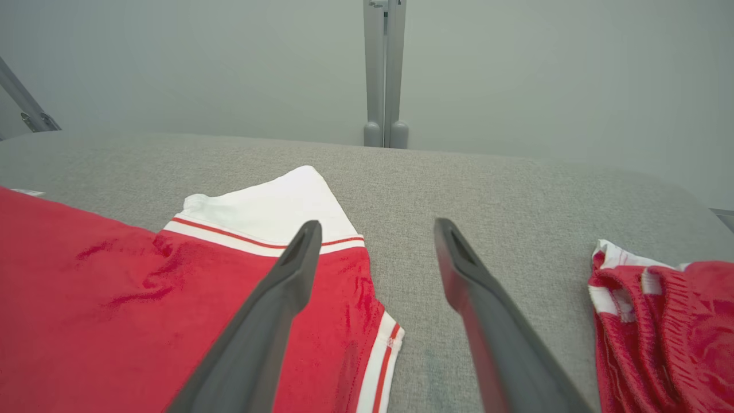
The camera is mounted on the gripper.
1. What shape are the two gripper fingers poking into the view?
They are long and narrow with rounded tips.
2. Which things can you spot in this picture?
I can see two pieces of red and white fabric, a grey surface, two gripper fingers, and metal posts by a pale wall.
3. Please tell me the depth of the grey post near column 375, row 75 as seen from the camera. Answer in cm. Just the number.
54.7
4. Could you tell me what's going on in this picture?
A gripper's two fingers reach over a grey surface where a red and white cloth lies spread out on the left and another bunched-up one sits on the right.
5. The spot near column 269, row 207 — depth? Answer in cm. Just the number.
27.1
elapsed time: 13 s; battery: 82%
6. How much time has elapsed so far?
13 seconds
